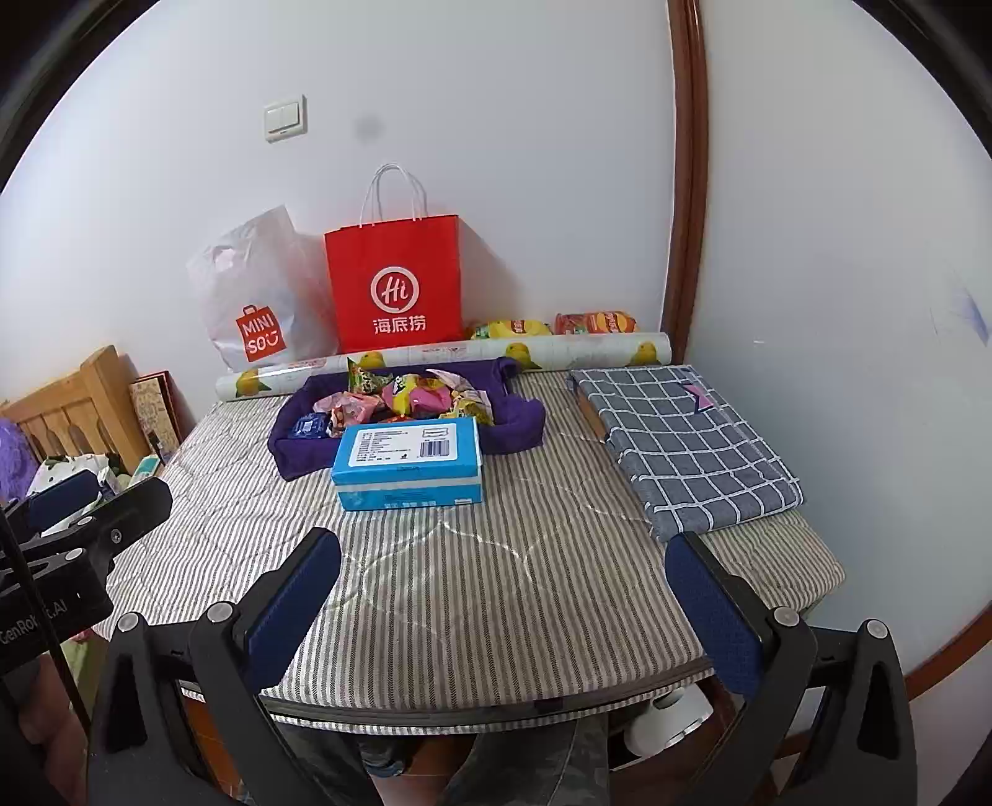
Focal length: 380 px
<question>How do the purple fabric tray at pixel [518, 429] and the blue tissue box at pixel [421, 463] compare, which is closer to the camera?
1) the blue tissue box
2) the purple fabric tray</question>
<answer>1)</answer>
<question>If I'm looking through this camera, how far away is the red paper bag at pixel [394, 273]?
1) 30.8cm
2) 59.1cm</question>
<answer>2)</answer>
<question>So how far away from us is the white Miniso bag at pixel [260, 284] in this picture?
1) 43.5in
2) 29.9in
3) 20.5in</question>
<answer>3)</answer>
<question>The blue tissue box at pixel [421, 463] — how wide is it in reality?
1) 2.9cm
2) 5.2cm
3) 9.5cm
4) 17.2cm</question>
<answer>3)</answer>
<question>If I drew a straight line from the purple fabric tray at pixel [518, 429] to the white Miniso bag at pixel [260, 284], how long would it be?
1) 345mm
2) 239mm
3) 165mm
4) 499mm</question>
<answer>4)</answer>
